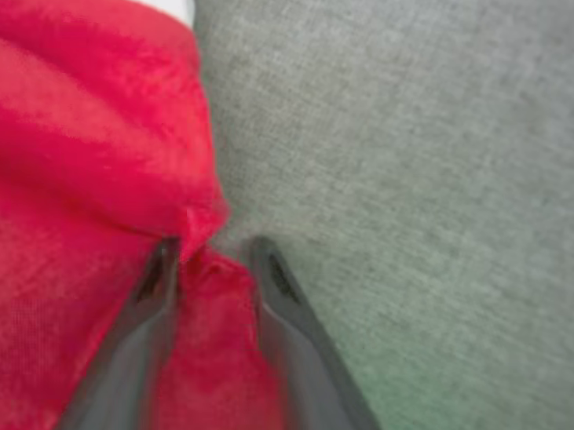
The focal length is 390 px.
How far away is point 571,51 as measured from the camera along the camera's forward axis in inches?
3.98

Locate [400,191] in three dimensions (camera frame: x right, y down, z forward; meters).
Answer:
(0.026, -0.005, 0.096)

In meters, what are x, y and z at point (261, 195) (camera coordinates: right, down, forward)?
(-0.006, -0.005, 0.093)

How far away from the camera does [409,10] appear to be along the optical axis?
97 mm

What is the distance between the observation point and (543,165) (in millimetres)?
100

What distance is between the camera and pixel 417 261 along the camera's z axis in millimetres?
96

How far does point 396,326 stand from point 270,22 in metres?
0.078

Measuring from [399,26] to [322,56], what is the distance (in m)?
0.019

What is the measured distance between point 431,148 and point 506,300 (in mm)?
39

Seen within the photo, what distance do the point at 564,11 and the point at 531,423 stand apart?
0.319 feet

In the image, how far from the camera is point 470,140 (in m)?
0.098

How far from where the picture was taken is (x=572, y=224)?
0.100 meters

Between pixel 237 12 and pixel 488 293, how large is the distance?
0.089 meters

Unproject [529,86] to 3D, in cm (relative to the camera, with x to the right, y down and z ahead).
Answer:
(5.5, -3.0, 10.0)

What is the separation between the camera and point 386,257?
0.096 m

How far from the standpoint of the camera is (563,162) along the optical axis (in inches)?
3.94

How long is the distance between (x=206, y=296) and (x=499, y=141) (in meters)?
0.076

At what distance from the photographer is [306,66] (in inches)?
3.71
